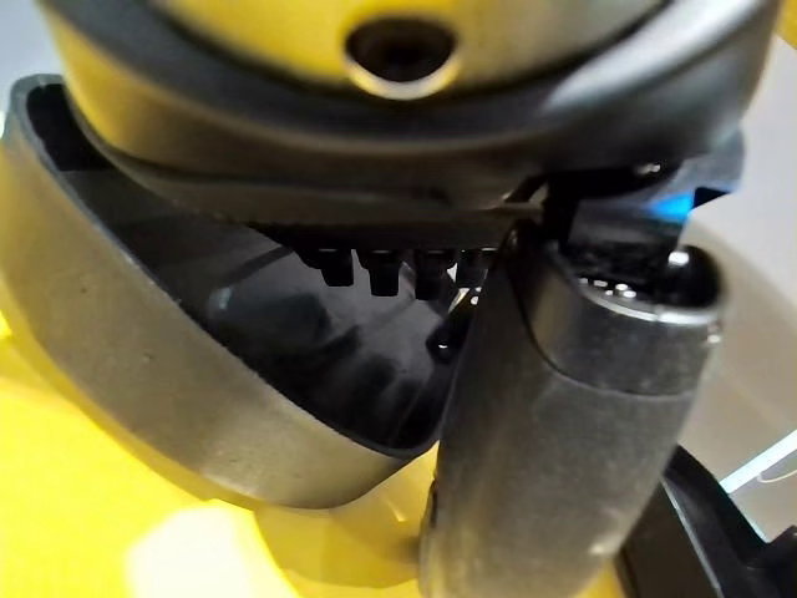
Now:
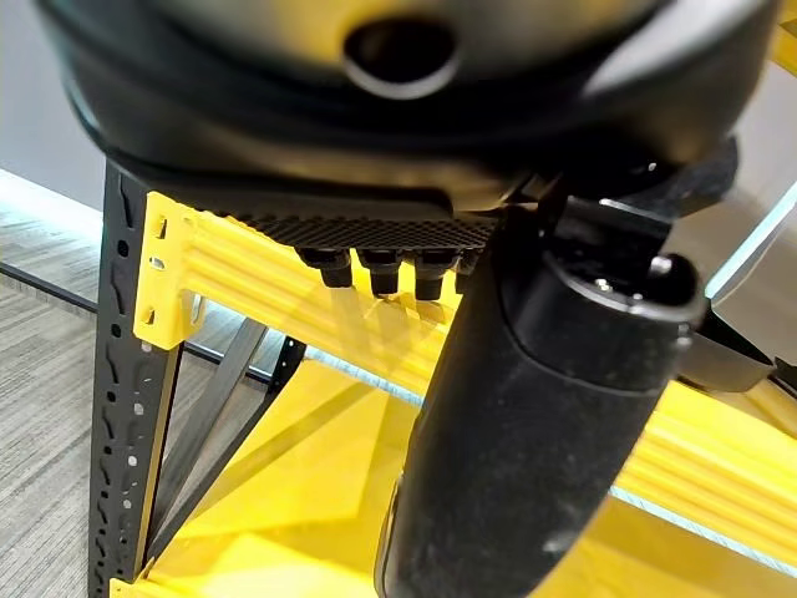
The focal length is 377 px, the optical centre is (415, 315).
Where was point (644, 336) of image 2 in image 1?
on the gripper
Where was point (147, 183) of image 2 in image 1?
on the gripper
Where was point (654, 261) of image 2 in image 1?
on the gripper
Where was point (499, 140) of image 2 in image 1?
on the gripper
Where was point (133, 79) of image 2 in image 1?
on the gripper
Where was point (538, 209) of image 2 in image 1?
on the gripper
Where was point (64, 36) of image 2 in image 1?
on the gripper
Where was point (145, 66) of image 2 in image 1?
on the gripper
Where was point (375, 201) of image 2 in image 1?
on the gripper
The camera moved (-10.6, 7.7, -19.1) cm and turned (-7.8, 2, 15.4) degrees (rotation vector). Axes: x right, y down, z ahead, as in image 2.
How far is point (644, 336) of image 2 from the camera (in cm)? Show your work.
Match in image 1: it moves with the camera, so can't triangulate
Estimated depth ~ 5.6 cm
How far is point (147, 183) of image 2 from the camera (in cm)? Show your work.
Match in image 1: it moves with the camera, so can't triangulate
Estimated depth ~ 5.7 cm
